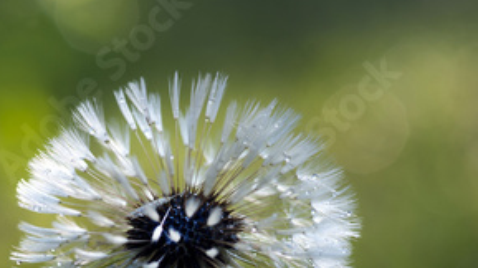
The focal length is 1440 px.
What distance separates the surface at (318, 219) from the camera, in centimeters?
17.1
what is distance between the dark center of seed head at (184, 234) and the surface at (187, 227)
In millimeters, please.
1
